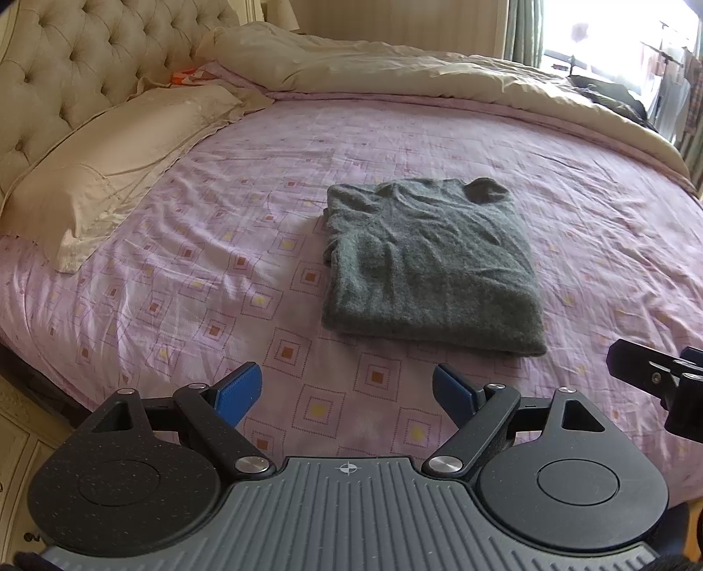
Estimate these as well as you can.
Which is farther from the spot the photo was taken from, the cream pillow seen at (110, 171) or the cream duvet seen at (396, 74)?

cream duvet

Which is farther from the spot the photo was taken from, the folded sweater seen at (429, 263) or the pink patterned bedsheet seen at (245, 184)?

pink patterned bedsheet

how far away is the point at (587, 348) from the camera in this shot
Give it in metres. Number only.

0.258

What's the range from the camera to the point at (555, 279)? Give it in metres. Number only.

0.312

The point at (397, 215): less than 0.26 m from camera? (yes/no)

No

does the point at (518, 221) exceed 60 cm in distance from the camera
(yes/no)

No

